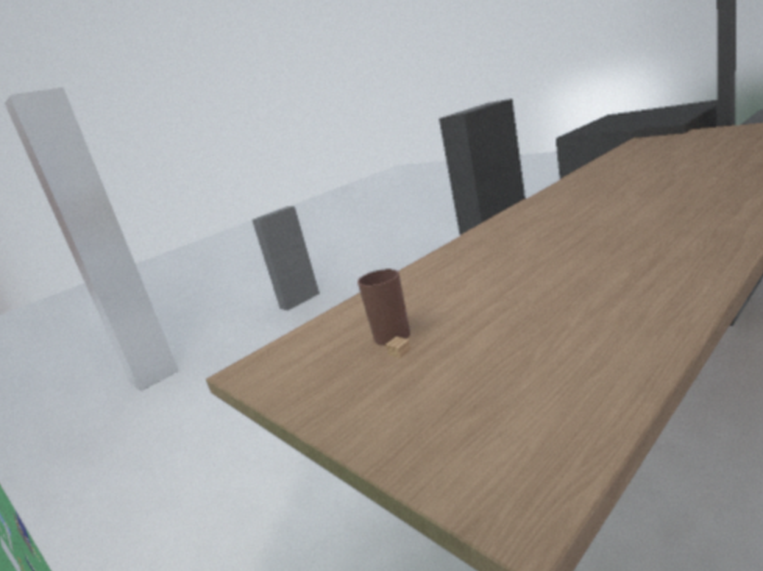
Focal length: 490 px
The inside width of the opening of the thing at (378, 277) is 2.4 in.
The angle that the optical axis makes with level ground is 21°.
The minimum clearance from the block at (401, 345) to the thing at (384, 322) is 0.4 in.
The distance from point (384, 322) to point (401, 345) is 1.9 in.
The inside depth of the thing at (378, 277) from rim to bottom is 3.8 in.
